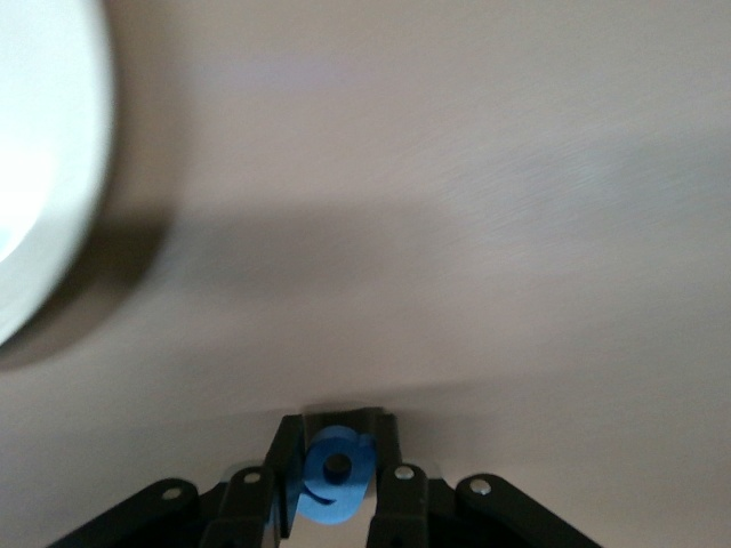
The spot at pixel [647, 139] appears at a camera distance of 152 mm.
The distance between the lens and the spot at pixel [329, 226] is 156 mm.
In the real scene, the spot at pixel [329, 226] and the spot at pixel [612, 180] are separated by 101 mm, point to point.
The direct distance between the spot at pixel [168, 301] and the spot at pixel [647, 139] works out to 178 mm.
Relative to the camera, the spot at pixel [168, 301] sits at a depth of 159 mm.
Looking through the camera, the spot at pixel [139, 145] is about 152 mm away.
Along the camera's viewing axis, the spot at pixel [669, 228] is 156 mm out.
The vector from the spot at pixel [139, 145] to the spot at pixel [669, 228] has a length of 189 mm.
